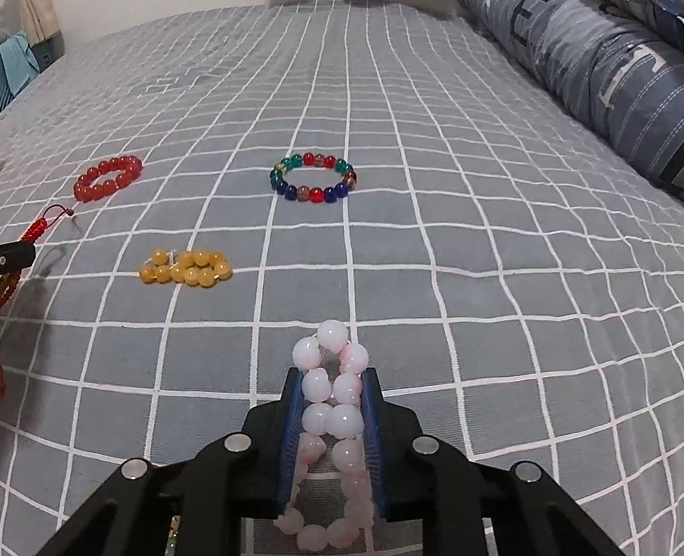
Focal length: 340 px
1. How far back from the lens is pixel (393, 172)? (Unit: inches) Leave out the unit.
10.3
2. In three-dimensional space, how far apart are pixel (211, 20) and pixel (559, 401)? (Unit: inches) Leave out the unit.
43.9
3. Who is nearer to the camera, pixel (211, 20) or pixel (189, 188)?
pixel (189, 188)
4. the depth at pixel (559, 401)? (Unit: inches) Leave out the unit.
5.7
